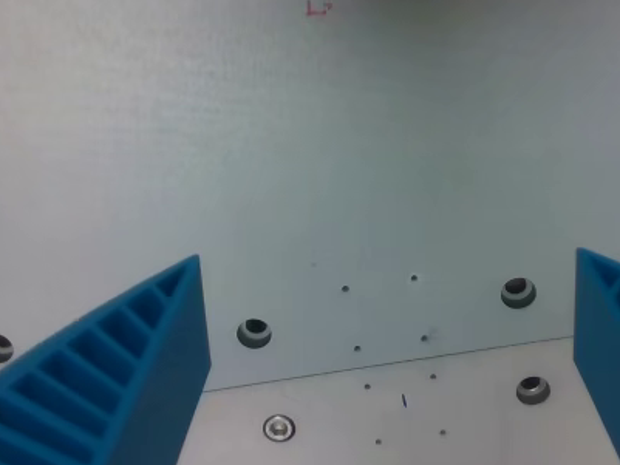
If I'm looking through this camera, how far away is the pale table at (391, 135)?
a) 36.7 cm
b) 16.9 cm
a
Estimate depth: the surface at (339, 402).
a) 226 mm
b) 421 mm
b
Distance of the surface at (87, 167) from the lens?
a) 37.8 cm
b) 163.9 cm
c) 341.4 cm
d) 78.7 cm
a
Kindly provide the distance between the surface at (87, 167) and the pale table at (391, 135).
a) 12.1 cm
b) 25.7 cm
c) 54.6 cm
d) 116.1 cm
a
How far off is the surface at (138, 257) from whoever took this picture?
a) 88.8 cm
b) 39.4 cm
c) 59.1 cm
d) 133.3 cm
b
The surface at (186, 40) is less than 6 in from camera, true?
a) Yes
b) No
b
